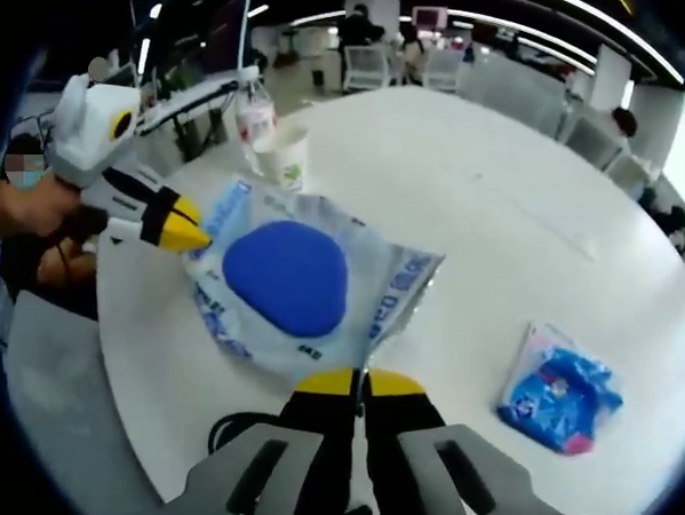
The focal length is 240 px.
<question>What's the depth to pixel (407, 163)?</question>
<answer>36.2 cm</answer>
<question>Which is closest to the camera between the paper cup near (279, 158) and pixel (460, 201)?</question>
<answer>The paper cup near (279, 158)</answer>
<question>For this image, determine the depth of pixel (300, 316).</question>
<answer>14.3 cm</answer>
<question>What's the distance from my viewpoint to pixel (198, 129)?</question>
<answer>138.4 cm</answer>
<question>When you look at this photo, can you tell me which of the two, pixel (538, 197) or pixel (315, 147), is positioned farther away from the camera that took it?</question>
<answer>Pixel (315, 147)</answer>
